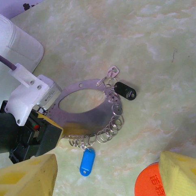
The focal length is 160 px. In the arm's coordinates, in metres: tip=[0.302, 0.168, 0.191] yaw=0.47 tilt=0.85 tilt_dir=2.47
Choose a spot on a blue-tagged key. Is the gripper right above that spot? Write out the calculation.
Blue-tagged key: at (87, 161)
Spot straight below the gripper: (157, 154)
Gap right in the picture: about -0.119 m
Gap up in the picture: about -0.010 m
Picture right, in the arm's axes = (cos(yaw), sin(yaw)) = (cos(0.47), sin(0.47)) = (0.892, 0.453)
Picture up, in the arm's axes = (-sin(yaw), cos(yaw)) = (-0.453, 0.892)
Move = gap right * picture right + gap up * picture up = -0.119 * (0.892, 0.453) + (-0.010) * (-0.453, 0.892) = (-0.102, -0.063) m
Target = tip + move = (0.302, 0.168) + (-0.102, -0.063) = (0.200, 0.105) m
Distance to move = sqrt((-0.102)^2 + (-0.063)^2) = 0.120 m
Lined up (within 0.02 m)? 0.120 >= 0.02, so no
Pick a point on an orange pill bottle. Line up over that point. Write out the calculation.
Orange pill bottle: at (152, 184)
Spot straight below the gripper: (157, 154)
Gap right in the picture: about 0.011 m (as if seen from straight overhead; perspective puts the point's pixel left of the landing spot)
Gap up in the picture: about -0.023 m
Picture right, in the arm's axes = (cos(yaw), sin(yaw)) = (cos(0.47), sin(0.47)) = (0.892, 0.453)
Picture up, in the arm's axes = (-sin(yaw), cos(yaw)) = (-0.453, 0.892)
Move = gap right * picture right + gap up * picture up = 0.011 * (0.892, 0.453) + (-0.023) * (-0.453, 0.892) = (0.020, -0.016) m
Target = tip + move = (0.302, 0.168) + (0.020, -0.016) = (0.322, 0.152) m
Distance to move = sqrt(0.020^2 + (-0.016)^2) = 0.026 m
Lined up already (within 0.02 m)? 0.026 >= 0.02, so no
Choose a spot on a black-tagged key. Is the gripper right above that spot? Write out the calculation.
Black-tagged key: at (125, 91)
Spot straight below the gripper: (157, 154)
Gap right in the picture: about -0.043 m
Gap up in the picture: about 0.109 m
Picture right, in the arm's axes = (cos(yaw), sin(yaw)) = (cos(0.47), sin(0.47)) = (0.892, 0.453)
Picture up, in the arm's axes = (-sin(yaw), cos(yaw)) = (-0.453, 0.892)
Move = gap right * picture right + gap up * picture up = -0.043 * (0.892, 0.453) + 0.109 * (-0.453, 0.892) = (-0.088, 0.078) m
Target = tip + move = (0.302, 0.168) + (-0.088, 0.078) = (0.214, 0.246) m
Distance to move = sqrt((-0.088)^2 + 0.078^2) = 0.118 m
Lined up (within 0.02 m)? 0.118 >= 0.02, so no
